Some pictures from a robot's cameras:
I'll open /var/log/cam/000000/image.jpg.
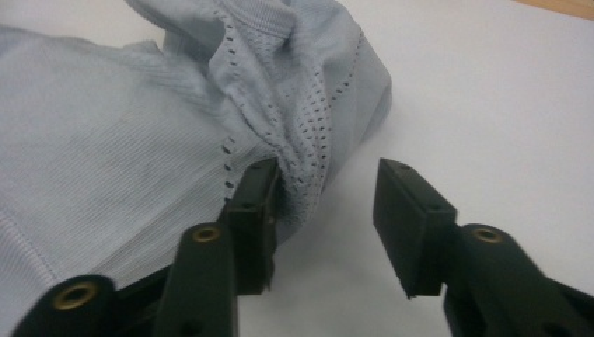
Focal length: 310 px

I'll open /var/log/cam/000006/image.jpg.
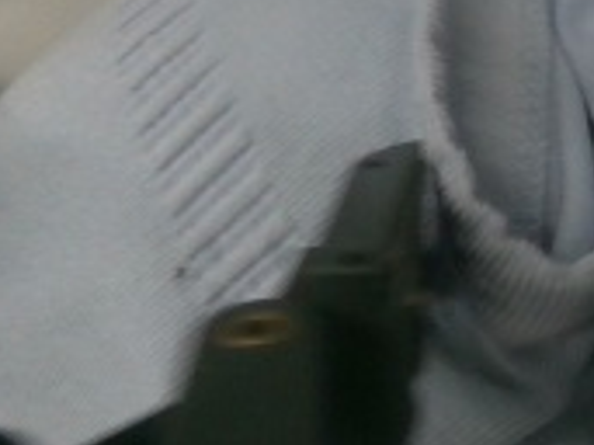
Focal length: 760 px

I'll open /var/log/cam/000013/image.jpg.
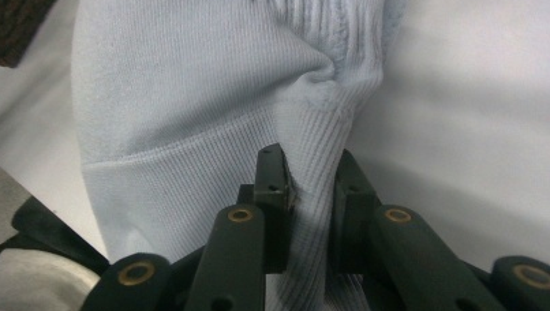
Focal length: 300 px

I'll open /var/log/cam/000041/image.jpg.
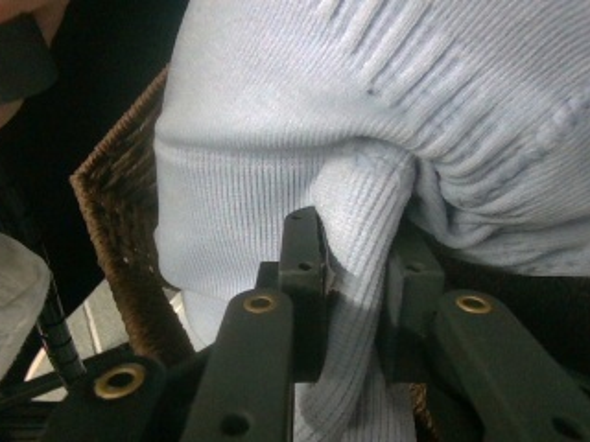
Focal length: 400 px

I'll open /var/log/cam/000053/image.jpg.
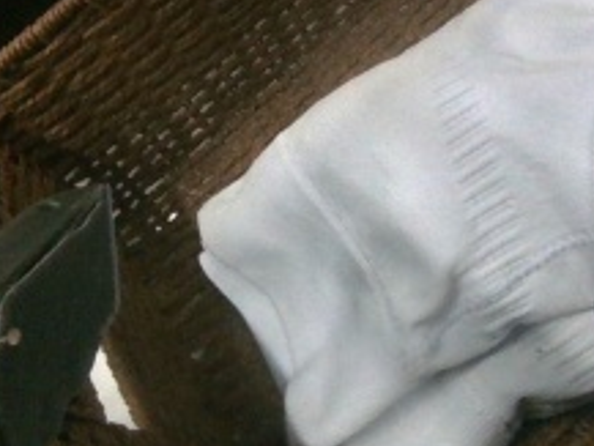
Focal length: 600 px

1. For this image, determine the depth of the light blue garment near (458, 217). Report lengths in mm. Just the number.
197
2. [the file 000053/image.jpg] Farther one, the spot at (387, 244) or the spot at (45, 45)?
spot at (45, 45)
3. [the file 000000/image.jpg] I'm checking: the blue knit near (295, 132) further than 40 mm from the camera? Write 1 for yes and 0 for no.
1
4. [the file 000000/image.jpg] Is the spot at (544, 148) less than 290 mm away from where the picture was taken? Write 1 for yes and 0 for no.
1
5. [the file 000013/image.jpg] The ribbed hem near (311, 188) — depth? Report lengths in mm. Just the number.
84
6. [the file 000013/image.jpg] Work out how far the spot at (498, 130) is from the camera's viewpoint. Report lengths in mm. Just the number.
118
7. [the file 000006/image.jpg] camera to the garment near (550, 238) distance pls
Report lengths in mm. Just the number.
97
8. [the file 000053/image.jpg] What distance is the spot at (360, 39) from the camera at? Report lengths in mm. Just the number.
322
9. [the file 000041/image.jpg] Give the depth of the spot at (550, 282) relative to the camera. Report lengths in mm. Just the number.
174
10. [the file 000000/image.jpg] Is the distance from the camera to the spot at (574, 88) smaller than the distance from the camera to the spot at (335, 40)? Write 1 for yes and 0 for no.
0
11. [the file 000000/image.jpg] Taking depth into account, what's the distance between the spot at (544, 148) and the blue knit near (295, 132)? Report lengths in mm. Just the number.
195
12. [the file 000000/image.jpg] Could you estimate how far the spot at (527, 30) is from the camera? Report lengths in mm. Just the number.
268
